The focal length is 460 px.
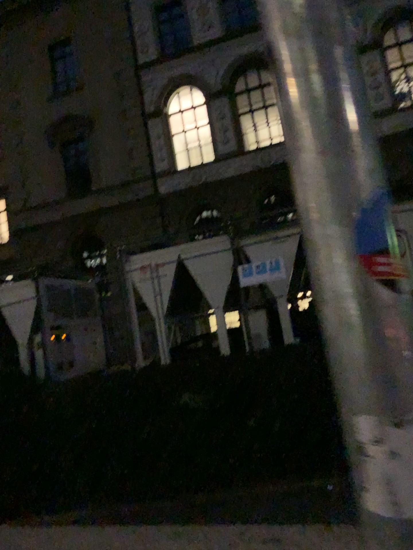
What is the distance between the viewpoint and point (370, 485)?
352 millimetres

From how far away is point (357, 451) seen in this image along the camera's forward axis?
0.36 m

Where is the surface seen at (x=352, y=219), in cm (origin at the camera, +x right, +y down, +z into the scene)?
(11, -4, 36)

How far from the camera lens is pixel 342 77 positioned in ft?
1.24

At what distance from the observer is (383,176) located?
14.6 inches

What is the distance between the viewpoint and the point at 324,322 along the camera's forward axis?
385 millimetres

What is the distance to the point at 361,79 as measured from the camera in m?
0.38

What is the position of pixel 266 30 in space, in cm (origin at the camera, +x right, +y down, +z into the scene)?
(6, -23, 43)

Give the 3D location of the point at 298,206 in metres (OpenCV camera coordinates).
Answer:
(0.08, -0.05, 0.40)

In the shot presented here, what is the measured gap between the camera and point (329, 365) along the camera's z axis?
0.39m

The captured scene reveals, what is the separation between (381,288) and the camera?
350 mm

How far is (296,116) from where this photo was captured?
38cm

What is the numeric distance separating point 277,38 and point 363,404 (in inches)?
12.5

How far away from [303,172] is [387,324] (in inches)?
5.5
